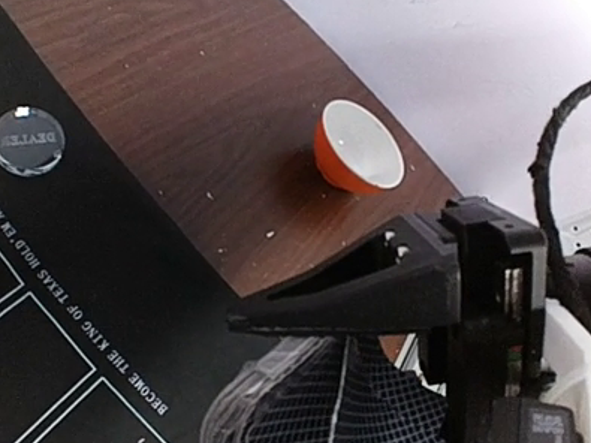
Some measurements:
What distance is there between the mat located at (18, 367) and the spot at pixel (310, 355), in inches? Just the number.
9.2

distance from camera to the worktop located at (183, 54), in inches? Just the number.
20.9

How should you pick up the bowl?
Pinch its rim gently with one finger inside and one outside, then lift it while keeping it level.

How far from the camera would you say the point located at (346, 431) is, in inches? Just the number.
5.4

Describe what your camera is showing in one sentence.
My black gripper is over a dark wood-grain table holding a small orange bowl with a white inside, beside a black Texas Hold'em mat with a round clear-edged disc on it and a black mesh item below.

Between the mat located at (18, 367) and the spot at pixel (458, 126), which is at greater depth?
spot at pixel (458, 126)

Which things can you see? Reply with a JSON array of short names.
["orange bowl with white interior", "black poker mat", "round dealer button", "brown wood-grain table", "black gripper", "black mesh item", "black cable"]

